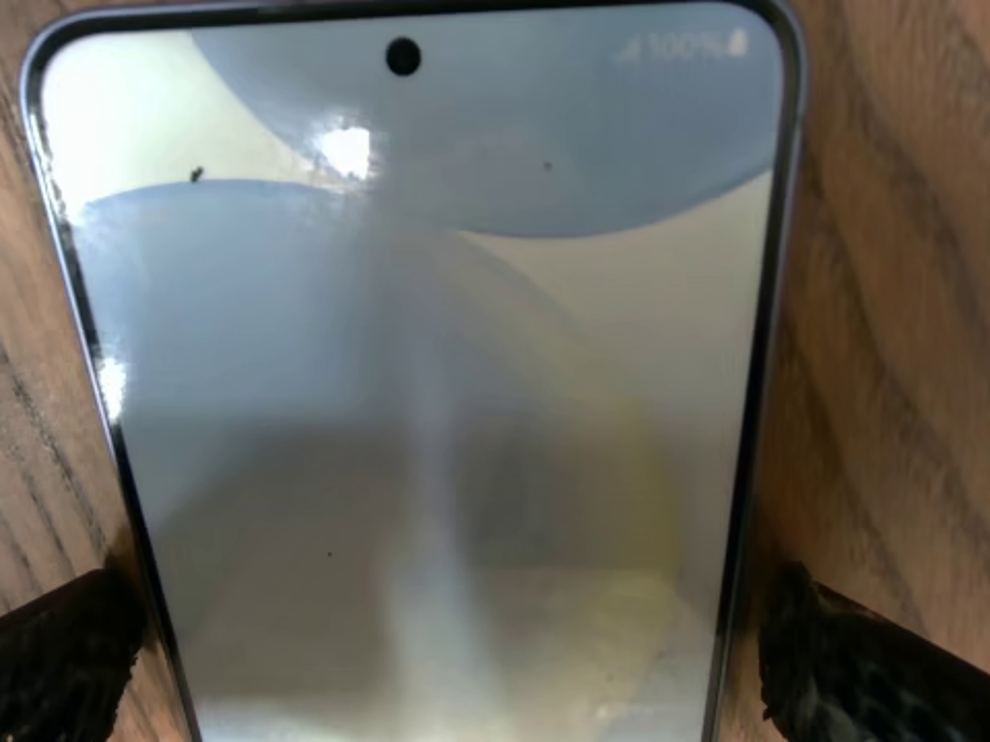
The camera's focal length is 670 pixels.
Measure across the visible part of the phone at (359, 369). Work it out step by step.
Actual size ≈ 7.8 cm
Edges: (89, 369), (764, 369)
Apparent size = 764 - 89 = 675 px
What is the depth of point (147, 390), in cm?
7.7
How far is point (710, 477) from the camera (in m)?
0.083
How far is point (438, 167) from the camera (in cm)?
6.7
